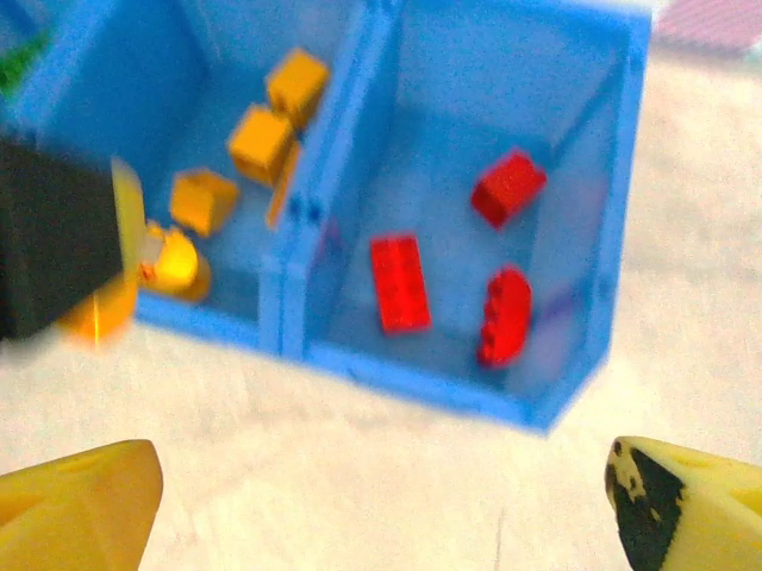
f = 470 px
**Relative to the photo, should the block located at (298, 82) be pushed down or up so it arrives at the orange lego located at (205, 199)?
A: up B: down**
B

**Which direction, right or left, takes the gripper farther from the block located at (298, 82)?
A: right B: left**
A

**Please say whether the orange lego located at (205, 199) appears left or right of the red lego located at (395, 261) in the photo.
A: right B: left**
B

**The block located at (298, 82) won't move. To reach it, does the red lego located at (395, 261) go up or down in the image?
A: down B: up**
B

